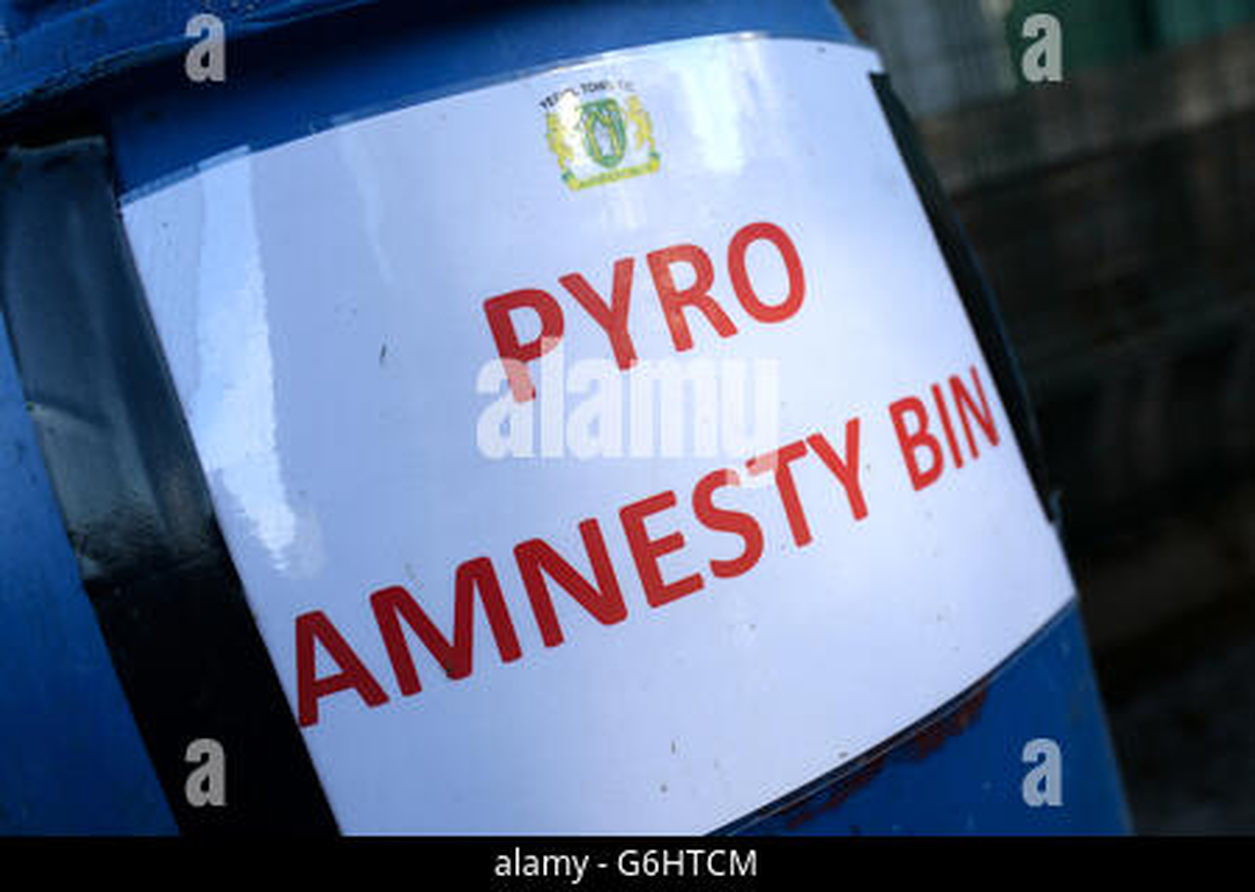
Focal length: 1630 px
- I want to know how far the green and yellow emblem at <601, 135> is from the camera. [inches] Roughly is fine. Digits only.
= 25
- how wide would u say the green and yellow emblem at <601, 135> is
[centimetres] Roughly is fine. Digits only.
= 5
